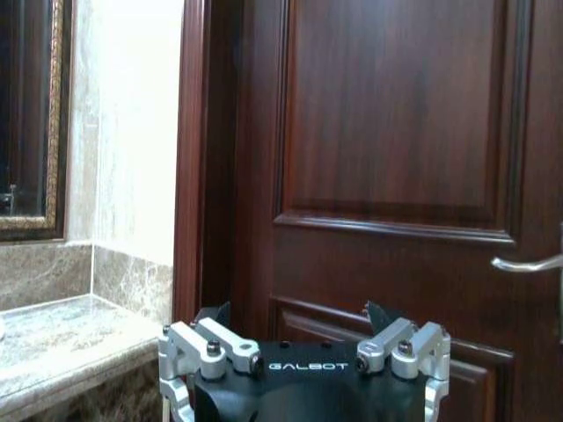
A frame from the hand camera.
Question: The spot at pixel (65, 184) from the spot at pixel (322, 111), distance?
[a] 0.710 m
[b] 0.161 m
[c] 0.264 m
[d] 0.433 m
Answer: [a] 0.710 m

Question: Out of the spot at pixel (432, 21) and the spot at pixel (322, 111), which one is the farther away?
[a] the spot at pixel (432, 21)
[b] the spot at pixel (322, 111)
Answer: [b] the spot at pixel (322, 111)

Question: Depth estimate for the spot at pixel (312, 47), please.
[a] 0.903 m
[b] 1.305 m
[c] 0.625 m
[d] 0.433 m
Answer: [c] 0.625 m

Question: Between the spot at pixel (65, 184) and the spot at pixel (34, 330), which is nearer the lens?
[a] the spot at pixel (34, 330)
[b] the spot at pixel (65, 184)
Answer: [a] the spot at pixel (34, 330)

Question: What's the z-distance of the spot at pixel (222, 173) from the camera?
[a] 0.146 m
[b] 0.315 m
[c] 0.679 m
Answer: [c] 0.679 m

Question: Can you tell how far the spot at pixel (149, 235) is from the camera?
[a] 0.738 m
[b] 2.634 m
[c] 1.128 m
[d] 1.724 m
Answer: [a] 0.738 m

